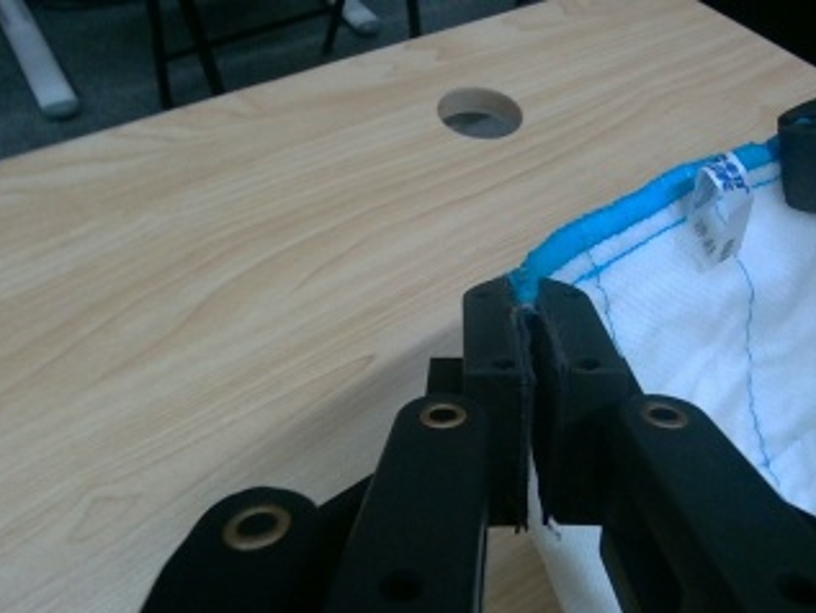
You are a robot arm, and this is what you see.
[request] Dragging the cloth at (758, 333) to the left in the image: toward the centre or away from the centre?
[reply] toward the centre
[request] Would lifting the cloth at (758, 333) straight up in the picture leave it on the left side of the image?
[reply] no
